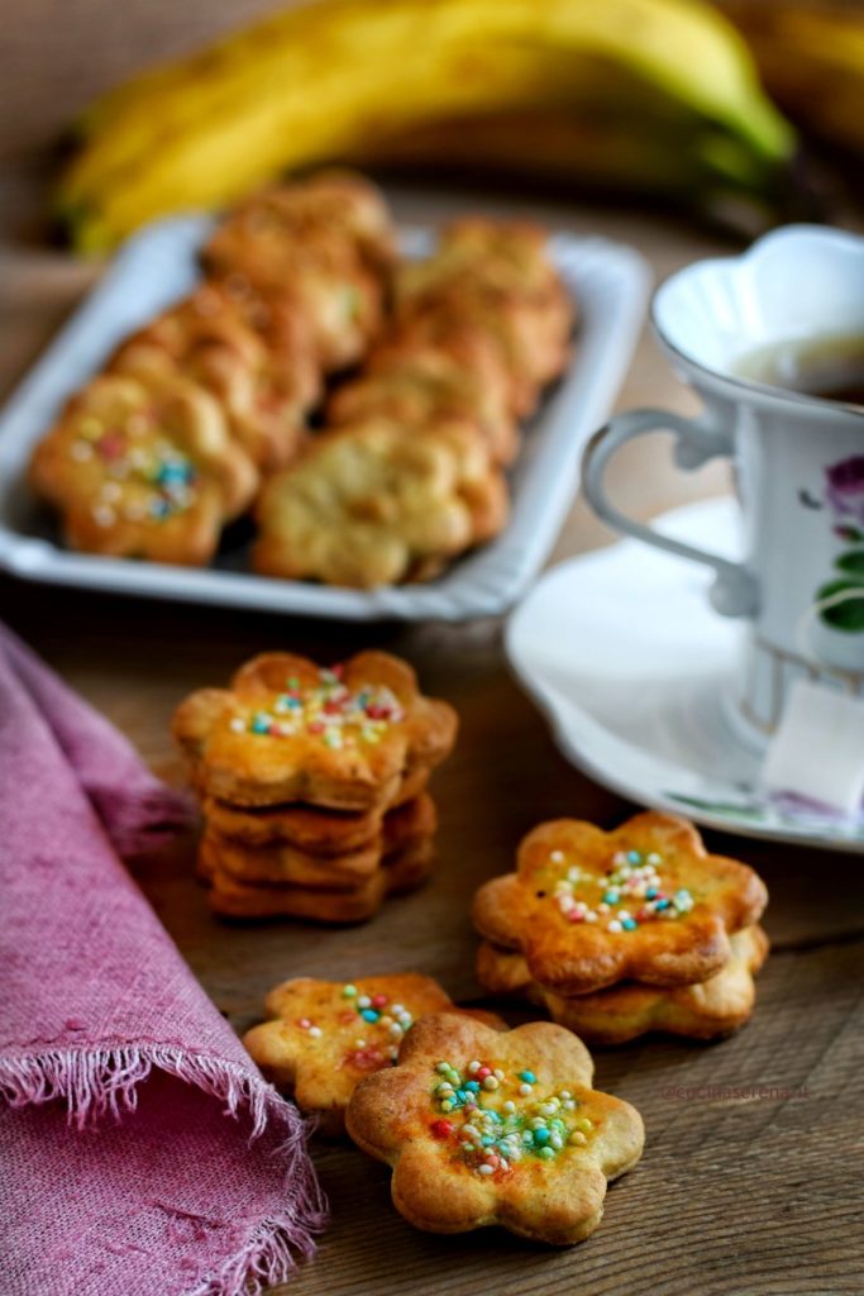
Please compare the point at [630, 622] and the flower-shaped cookie at [617, 905] and say which is nearer to the camera.
Answer: the flower-shaped cookie at [617, 905]
depth of the teacup handle
[cm]
Answer: 53.1 centimetres
Depth reading at the point at [300, 884] in cm?
Answer: 50.4 centimetres
I need the actual distance from the teacup handle at [688, 456] to the flower-shaped cookie at [617, 905], not the on-screen one. [cm]
Answer: 10.1 centimetres
So how far away from us is the point at [160, 778] in this picture in cm?
Answer: 54.9 centimetres
Compute the depth of the point at [778, 608] in camera coordinates. [cm]
Answer: 52.8 centimetres
